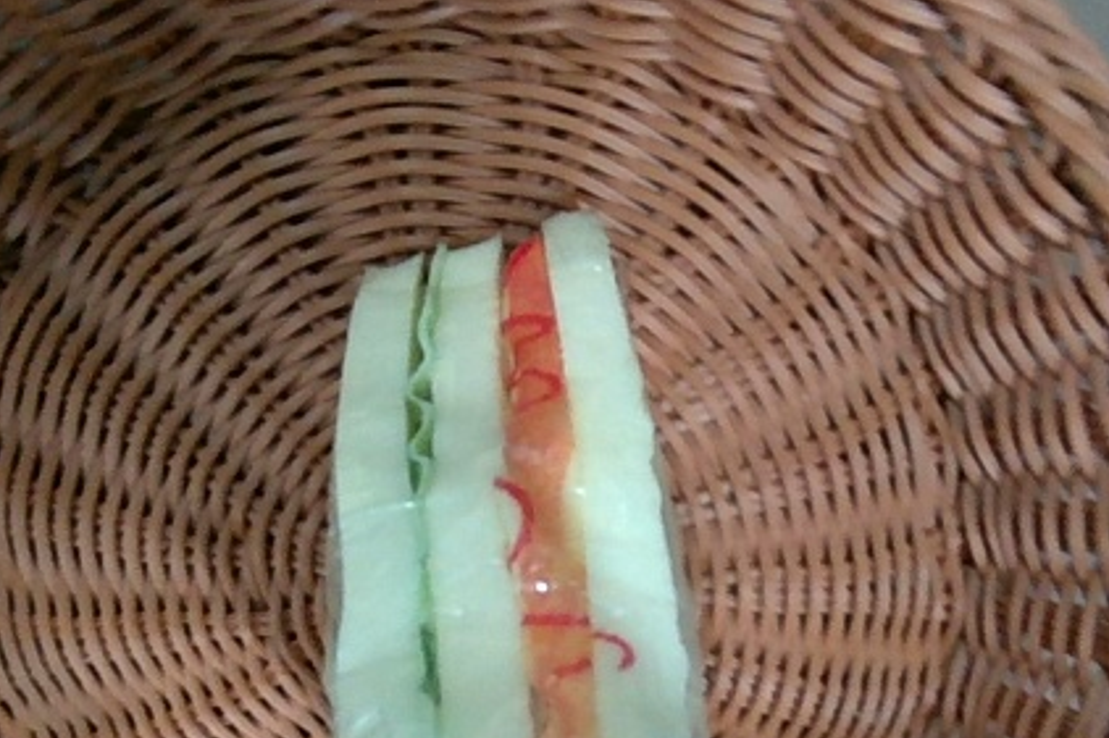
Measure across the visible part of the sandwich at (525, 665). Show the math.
Real span ~ 5.1 cm
Endpoints: (329, 662), (697, 669)
Span in the image = sqrt((697 - 329)**2 + (669 - 662)**2) = 368 px
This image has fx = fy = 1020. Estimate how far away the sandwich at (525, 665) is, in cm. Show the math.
Distance from the camera = focal length * real span / span in the image = 1020 * 5.1 / 368 = 14.1 cm
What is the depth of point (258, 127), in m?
0.20
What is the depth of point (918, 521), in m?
0.21
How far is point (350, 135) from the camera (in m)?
0.20
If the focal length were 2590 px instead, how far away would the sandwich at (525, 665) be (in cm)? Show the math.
Distance from the camera = focal length * real span / span in the image = 2590 * 5.1 / 368 = 35.9 cm
